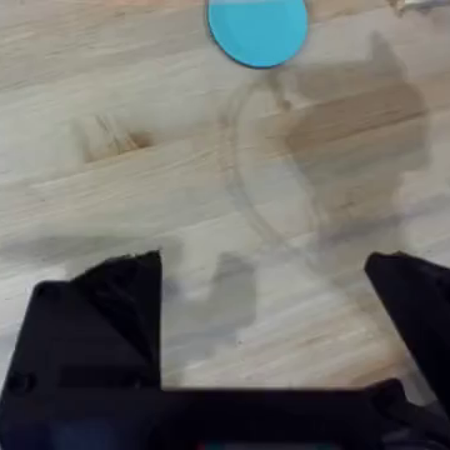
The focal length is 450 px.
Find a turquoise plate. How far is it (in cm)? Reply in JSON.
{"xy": [259, 29], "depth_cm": 50.7}
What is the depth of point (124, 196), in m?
0.473
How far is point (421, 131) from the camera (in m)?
0.536
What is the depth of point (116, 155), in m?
0.475
